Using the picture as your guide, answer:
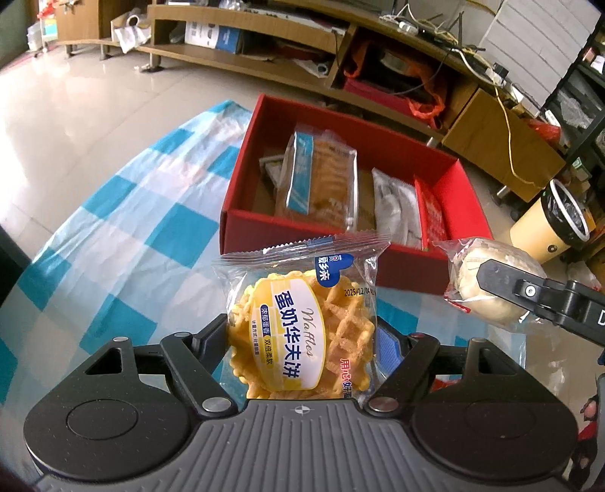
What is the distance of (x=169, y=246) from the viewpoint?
0.238m

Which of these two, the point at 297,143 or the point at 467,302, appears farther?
the point at 297,143

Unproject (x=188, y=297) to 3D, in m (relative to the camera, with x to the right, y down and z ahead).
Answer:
(-0.095, 0.035, 0.221)

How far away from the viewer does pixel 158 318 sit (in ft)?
0.672

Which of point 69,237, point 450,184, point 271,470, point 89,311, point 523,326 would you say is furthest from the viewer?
point 450,184

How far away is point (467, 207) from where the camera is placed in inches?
12.38

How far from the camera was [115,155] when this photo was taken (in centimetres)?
60.4

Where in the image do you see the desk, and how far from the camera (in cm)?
[125,242], 22.7 cm

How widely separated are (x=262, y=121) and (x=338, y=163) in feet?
0.361

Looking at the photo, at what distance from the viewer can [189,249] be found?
0.241 m

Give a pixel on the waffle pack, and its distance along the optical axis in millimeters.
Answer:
(302,322), 118 millimeters

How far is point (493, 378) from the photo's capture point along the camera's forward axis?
0.200ft

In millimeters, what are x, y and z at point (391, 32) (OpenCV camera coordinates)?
(248, -617, 574)

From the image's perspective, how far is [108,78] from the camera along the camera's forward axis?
2.528 feet

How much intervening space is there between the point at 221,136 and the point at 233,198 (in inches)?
7.02

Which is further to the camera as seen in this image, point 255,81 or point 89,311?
point 255,81

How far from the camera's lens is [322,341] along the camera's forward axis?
0.116m

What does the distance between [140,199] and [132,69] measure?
105.9 cm

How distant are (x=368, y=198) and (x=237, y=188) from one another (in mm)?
181
